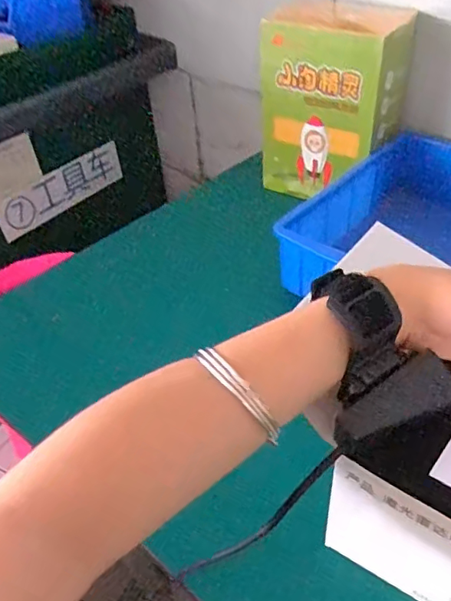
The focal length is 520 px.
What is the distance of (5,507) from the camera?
0.206 metres

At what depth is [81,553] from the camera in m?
0.222

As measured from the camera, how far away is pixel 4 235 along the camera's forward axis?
914 millimetres

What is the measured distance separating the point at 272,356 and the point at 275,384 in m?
0.015

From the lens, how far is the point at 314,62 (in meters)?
0.634

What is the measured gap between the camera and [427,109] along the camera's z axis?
712mm

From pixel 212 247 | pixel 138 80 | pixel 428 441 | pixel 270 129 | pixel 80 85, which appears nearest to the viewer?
pixel 428 441

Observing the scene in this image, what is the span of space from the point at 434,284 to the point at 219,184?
1.842 ft

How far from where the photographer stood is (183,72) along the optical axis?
0.993 meters

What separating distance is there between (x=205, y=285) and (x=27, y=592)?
2.061 ft

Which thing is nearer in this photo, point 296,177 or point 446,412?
point 446,412

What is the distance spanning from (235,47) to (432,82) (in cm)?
33.7

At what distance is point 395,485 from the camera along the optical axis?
0.890 ft

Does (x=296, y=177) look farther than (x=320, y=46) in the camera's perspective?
Yes

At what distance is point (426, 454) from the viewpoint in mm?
275

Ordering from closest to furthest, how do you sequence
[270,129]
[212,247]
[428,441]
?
[428,441]
[270,129]
[212,247]

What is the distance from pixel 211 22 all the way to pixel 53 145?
0.322 m

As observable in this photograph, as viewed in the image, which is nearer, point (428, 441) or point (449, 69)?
point (428, 441)

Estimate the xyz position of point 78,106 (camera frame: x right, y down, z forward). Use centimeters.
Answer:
(-23.6, -31.0, 93.1)

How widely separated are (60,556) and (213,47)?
0.886m

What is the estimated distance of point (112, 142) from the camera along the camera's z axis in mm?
1027

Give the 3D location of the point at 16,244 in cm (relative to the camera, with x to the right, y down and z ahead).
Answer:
(-35.4, -8.8, 95.1)

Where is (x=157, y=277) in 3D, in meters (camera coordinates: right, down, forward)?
(-0.096, -0.028, 0.779)
